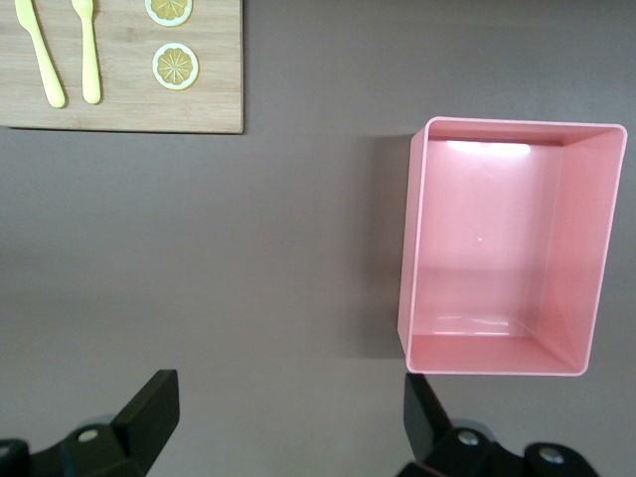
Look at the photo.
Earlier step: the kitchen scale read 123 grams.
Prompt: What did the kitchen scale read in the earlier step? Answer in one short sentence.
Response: The kitchen scale read 123 grams.

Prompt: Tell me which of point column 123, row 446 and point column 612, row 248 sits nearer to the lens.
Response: point column 123, row 446

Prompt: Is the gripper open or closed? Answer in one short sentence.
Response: The gripper is open.

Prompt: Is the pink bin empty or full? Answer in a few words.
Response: It is empty.

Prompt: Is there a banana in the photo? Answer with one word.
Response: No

